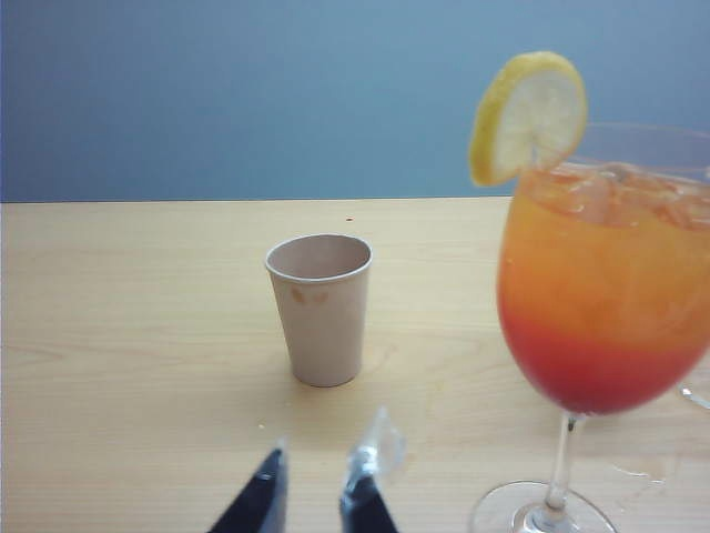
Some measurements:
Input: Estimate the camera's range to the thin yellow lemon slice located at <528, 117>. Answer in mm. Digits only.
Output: 169
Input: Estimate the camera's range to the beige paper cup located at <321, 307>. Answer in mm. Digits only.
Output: 324
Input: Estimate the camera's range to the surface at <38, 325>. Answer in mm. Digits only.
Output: 446
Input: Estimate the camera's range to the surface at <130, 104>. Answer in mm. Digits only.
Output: 676
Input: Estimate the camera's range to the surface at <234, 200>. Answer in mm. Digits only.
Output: 741
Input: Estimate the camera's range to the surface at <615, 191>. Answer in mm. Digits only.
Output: 153
